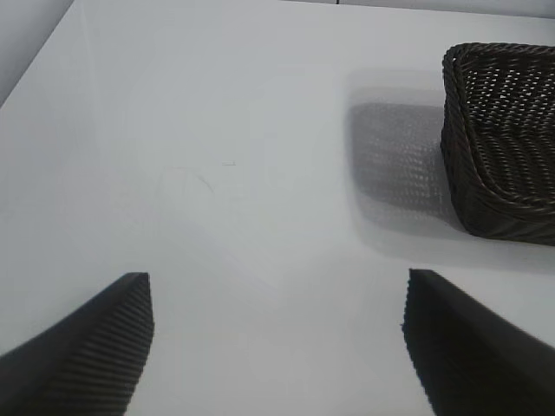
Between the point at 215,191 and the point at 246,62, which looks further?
the point at 246,62

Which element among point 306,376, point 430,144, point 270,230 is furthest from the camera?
point 430,144

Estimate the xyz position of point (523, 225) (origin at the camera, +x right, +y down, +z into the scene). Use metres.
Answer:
(0.200, 0.024, 0.376)

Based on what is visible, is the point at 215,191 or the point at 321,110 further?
the point at 321,110

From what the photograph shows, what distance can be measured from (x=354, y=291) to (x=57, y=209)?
0.277 metres

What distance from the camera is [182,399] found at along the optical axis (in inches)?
12.67

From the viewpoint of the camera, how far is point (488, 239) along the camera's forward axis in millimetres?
418

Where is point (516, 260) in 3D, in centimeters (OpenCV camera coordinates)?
(21.0, 5.7, 40.6)

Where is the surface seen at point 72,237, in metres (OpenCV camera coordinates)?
(-0.185, 0.035, 0.396)

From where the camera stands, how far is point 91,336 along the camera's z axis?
0.086 m

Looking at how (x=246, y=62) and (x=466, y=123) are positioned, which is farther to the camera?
(x=246, y=62)

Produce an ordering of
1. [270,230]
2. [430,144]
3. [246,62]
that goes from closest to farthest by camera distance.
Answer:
[270,230]
[430,144]
[246,62]

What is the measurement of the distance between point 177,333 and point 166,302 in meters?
0.028

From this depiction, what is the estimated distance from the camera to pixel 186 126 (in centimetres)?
48.9

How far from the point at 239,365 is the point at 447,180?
0.276 metres

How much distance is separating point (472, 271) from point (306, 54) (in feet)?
1.112

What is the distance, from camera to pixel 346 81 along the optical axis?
552 millimetres

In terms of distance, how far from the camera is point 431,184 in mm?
457

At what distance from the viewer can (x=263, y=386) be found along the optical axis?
0.330 metres

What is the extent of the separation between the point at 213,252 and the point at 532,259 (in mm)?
286

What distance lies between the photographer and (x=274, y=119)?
1.654 feet

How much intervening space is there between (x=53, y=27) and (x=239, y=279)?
1.534ft

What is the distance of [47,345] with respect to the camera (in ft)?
0.269
